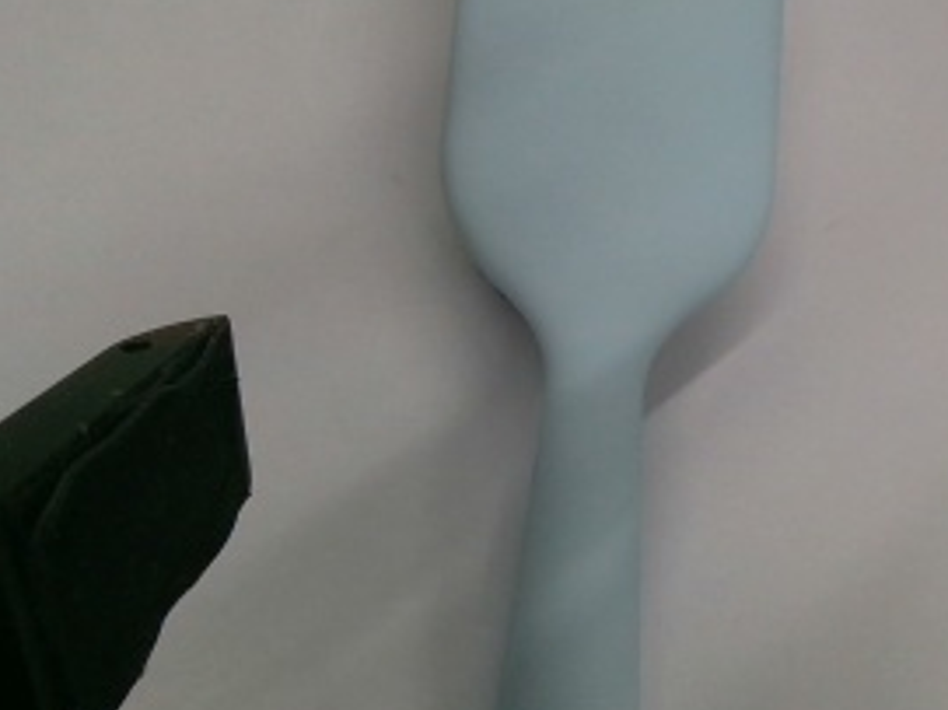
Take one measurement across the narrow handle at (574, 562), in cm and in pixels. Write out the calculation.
True size ≈ 2.2 cm
Opposite edges: (522, 562), (638, 564)
Size in pixels = sqrt((638 - 522)^2 + (564 - 562)^2) = 116 px
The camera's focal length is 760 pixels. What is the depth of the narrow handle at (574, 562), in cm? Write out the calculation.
Depth = focal length * true size / size in pixels = 760 * 2.2 / 116 = 14.4 cm
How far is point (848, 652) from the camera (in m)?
0.176
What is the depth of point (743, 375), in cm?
18.6
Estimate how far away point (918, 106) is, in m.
0.209
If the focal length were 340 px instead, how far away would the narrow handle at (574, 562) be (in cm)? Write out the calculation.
Depth = focal length * true size / size in pixels = 340 * 2.2 / 116 = 6.4 cm
